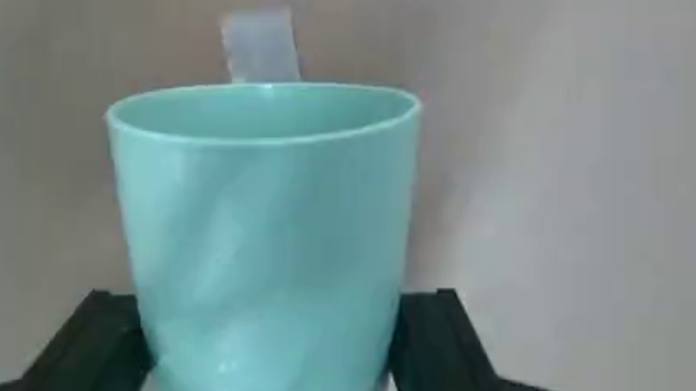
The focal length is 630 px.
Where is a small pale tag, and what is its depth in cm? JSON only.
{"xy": [258, 46], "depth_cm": 27.1}
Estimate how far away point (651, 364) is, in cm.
25.2
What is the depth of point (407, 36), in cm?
26.6
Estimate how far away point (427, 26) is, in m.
0.265
